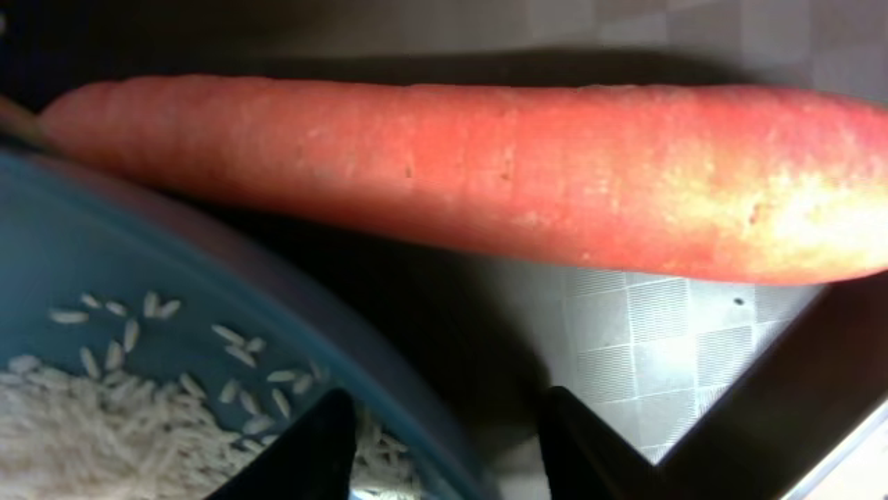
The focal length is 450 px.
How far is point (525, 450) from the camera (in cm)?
9.9
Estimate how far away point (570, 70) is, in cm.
8.1
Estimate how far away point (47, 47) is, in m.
0.08
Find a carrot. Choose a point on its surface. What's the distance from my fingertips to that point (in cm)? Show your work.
Where the fingertips would meet: pixel (442, 410), depth ~ 9.5 cm
Carrot: pixel (711, 182), depth ~ 6.3 cm
Ahead = object depth - fingertip depth = 6.3 - 9.5 = -3.2 cm
Right of the fingertips ~ 3.8 cm
Down from the fingertips ~ -4.3 cm
Total distance = sqrt(ahead**2 + right**2 + down**2) = sqrt((-3.2)**2 + 3.8**2 + (-4.3)**2) = 6.6 cm
